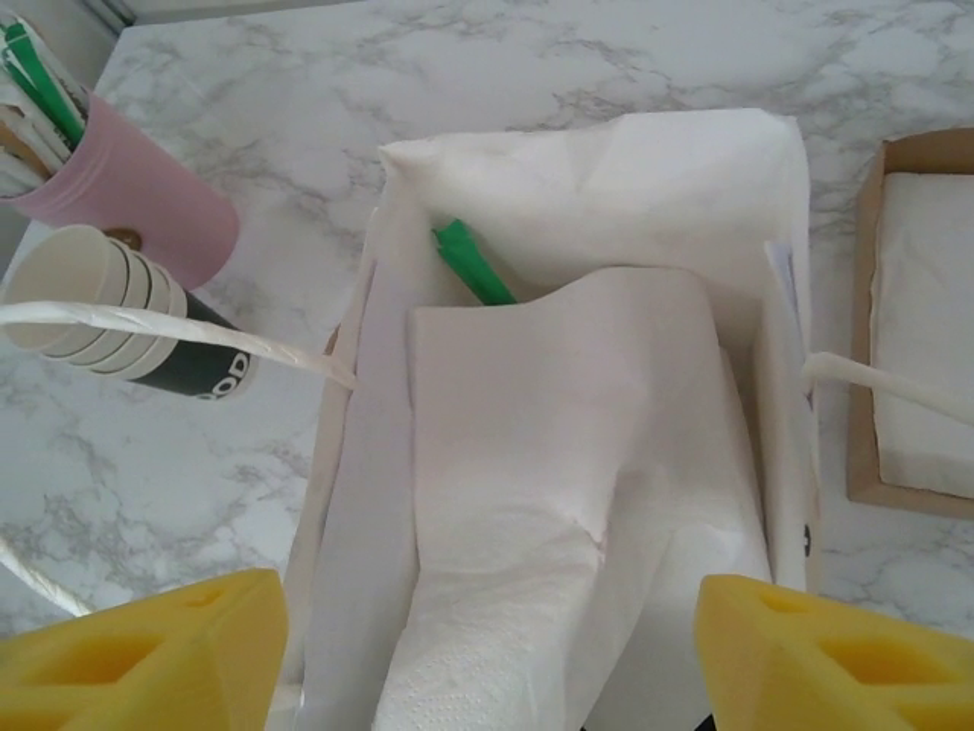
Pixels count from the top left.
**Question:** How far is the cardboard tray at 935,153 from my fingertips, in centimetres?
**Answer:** about 39.7 centimetres

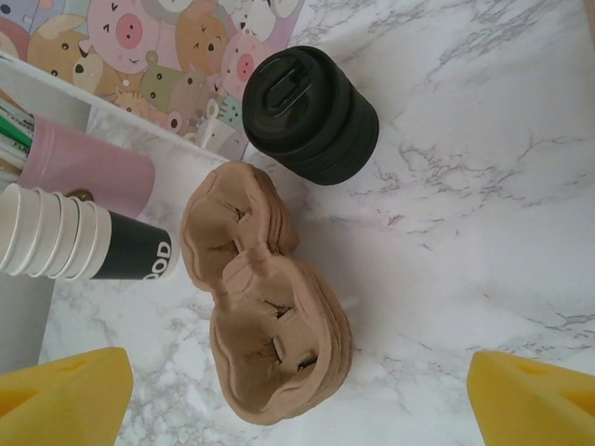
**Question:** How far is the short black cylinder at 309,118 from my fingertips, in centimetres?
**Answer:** about 20.2 centimetres

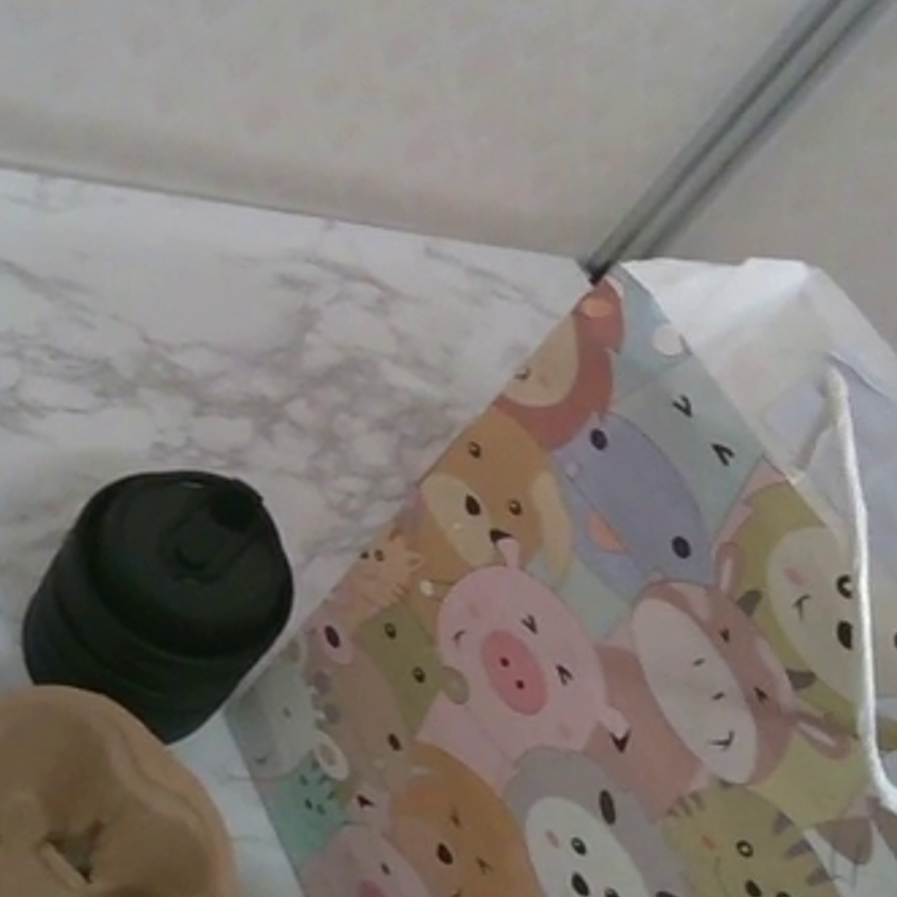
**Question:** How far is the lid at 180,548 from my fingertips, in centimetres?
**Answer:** about 30.7 centimetres

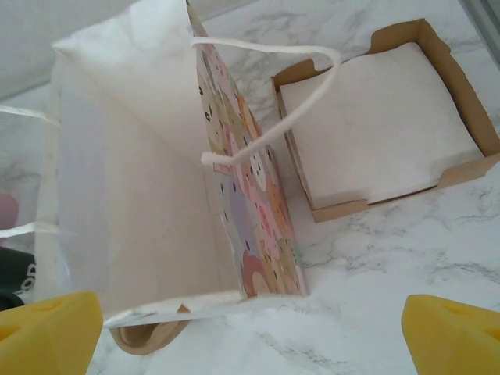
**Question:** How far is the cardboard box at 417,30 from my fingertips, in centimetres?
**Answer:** about 44.9 centimetres

